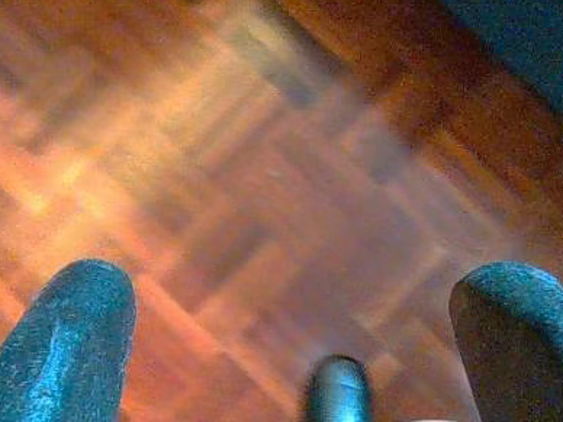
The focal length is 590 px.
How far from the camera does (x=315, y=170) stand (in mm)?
676

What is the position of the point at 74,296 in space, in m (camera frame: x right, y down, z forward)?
(-0.029, 0.012, 0.081)

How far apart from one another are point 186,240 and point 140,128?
14.3cm

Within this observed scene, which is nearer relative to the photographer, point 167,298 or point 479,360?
point 479,360

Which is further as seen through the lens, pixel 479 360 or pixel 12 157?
pixel 12 157

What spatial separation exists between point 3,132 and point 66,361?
68.1 cm

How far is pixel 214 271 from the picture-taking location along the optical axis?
647mm

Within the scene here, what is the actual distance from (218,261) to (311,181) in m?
0.14

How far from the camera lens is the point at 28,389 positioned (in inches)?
2.37

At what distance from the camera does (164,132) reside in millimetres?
675

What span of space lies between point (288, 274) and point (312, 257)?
3.4cm

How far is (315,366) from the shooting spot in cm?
63.3

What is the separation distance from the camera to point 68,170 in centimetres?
66.0

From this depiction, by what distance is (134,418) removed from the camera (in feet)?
2.01

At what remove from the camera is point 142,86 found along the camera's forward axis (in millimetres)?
685

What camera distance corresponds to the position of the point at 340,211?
26.36 inches

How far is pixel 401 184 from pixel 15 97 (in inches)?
18.13

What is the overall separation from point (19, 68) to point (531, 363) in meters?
0.73

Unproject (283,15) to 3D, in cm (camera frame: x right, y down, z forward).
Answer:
(0.1, -23.0, 70.7)

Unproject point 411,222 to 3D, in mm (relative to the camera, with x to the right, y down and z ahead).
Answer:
(146, 14, 670)
